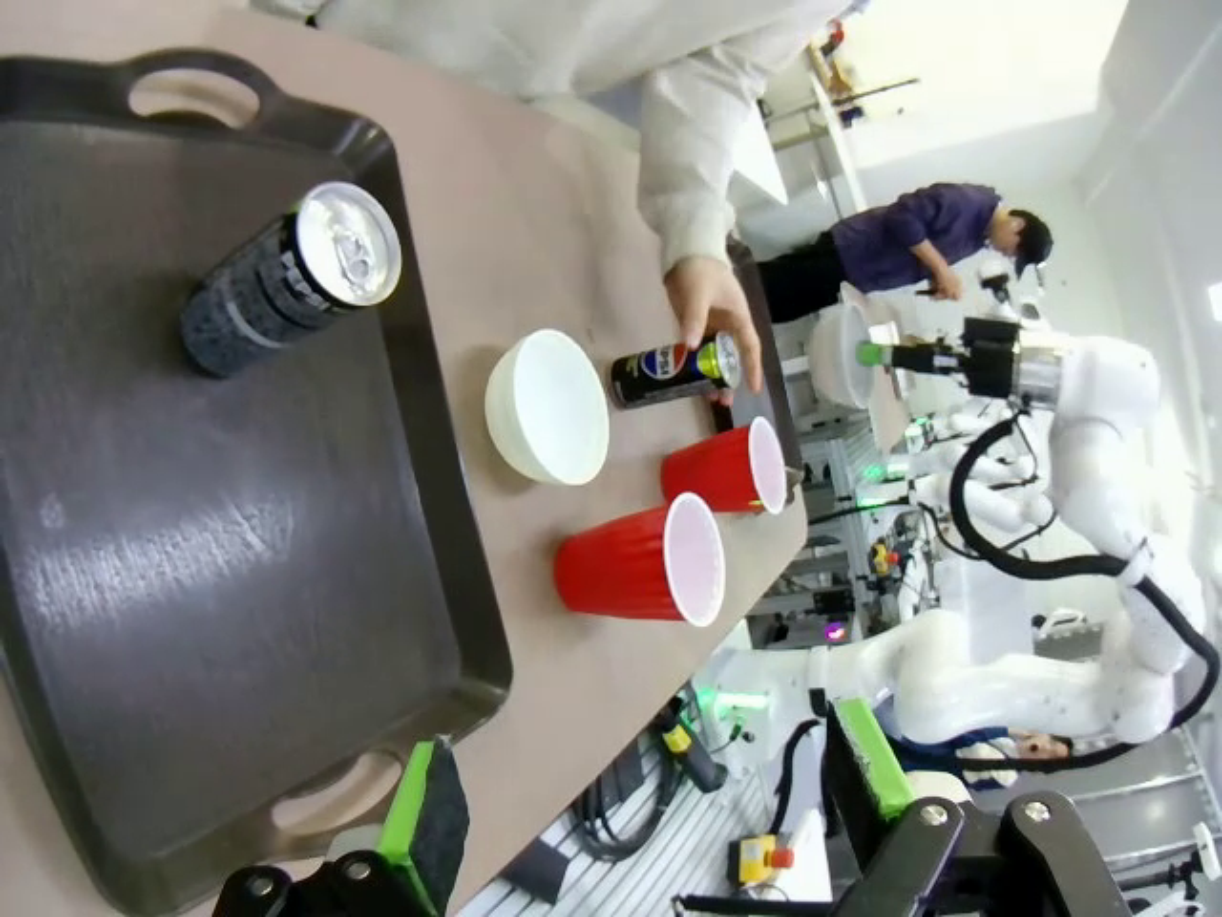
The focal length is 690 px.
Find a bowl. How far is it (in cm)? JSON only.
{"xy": [548, 405], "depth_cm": 47.9}
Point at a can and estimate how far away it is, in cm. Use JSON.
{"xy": [291, 276], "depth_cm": 23.0}
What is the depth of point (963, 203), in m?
2.150
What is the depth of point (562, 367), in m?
0.494
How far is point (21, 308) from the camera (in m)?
0.212
